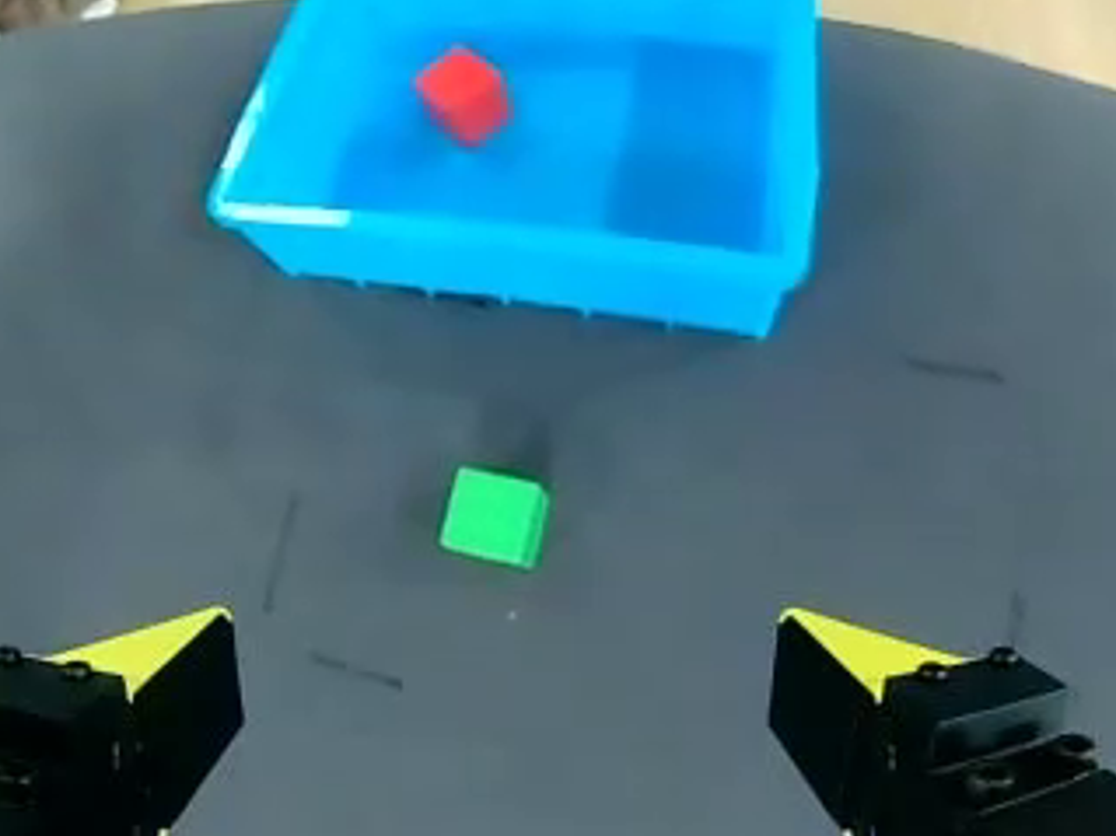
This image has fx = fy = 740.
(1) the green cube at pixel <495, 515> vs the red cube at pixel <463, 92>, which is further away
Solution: It would be the red cube.
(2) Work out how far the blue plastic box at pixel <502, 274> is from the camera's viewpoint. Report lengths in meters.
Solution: It's about 0.281 meters away.
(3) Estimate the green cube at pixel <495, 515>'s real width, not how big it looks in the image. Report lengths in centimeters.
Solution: I'd put it at 3.6 centimeters.
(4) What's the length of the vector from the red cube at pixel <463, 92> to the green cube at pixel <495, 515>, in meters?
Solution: The distance is about 0.184 meters.
